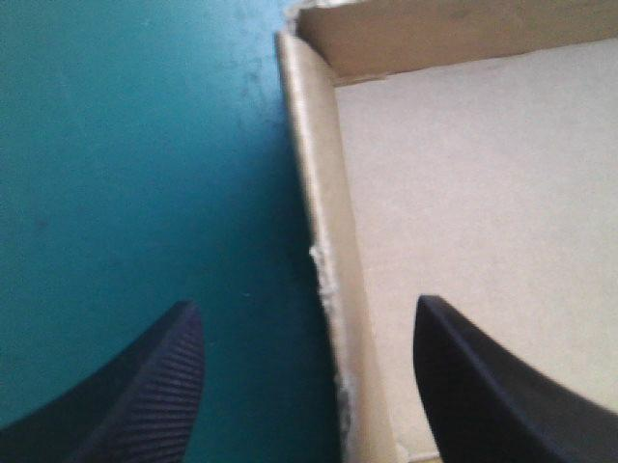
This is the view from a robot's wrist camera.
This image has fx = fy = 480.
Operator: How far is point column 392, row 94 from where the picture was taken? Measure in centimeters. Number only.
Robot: 19.4
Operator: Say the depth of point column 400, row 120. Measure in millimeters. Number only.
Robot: 196
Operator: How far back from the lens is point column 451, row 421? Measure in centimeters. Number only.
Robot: 9.5
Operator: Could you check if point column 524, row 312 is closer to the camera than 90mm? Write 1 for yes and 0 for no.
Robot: 0
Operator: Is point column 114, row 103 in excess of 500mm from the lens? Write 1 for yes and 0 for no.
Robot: 0
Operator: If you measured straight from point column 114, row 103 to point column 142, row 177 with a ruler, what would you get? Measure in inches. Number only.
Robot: 1.2
